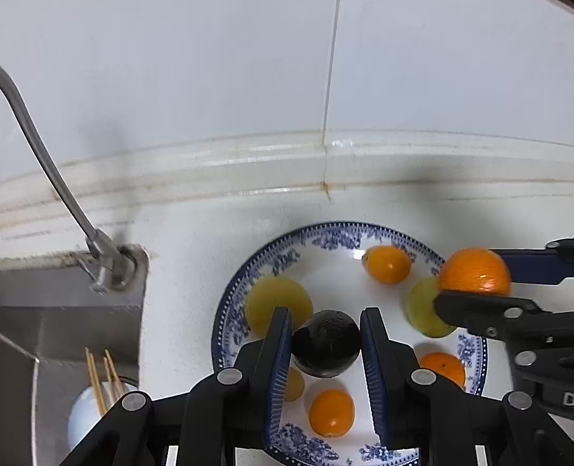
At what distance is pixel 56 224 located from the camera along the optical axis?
319mm

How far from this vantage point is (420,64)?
247 mm

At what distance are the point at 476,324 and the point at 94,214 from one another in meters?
0.37

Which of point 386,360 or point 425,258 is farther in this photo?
point 425,258

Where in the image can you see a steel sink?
(4,350)

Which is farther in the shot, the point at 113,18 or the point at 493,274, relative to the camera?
the point at 113,18

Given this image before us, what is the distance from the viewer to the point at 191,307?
10.35 inches

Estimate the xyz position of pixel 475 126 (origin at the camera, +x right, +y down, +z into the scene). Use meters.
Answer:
(0.210, -0.123, 0.305)

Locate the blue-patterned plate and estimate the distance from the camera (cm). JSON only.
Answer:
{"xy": [272, 264], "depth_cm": 27.4}

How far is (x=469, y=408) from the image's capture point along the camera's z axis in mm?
62

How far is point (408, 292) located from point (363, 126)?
167 millimetres

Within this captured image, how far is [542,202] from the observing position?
0.34m

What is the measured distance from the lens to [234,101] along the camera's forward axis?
0.27 meters

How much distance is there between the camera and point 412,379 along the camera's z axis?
70 millimetres

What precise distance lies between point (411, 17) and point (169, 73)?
8.20 inches

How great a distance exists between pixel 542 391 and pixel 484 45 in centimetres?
29.8

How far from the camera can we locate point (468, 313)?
125 mm

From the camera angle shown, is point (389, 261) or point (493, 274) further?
point (389, 261)

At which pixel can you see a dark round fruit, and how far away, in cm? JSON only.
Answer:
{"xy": [326, 342], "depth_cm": 11.4}

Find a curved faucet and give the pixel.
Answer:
[31, 140]

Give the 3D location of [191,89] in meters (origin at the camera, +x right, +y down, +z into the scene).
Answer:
(-0.086, -0.124, 0.254)
